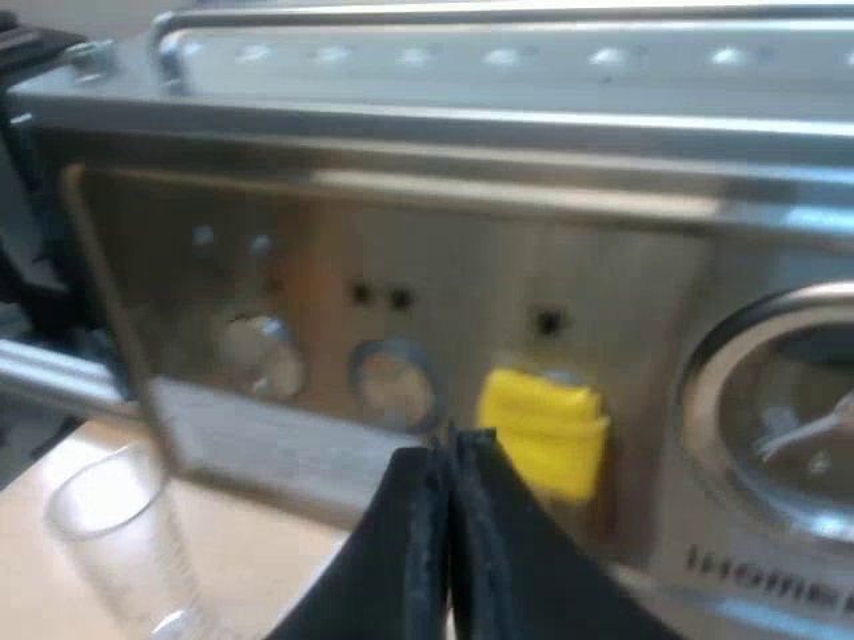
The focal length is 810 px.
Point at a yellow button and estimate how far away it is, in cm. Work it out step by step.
Position in the image: (541, 430)
Edge pixels: (477, 421), (604, 453)
Apparent size = sqrt((604 - 477)**2 + (453 - 421)**2) = 131 px
Actual size ~ 2.1 cm
Depth = focal length * actual size / apparent size = 810 * 2.1 / 131 = 13.0 cm
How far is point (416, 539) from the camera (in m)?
0.087
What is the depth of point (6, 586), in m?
0.486
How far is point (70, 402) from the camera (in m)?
0.611
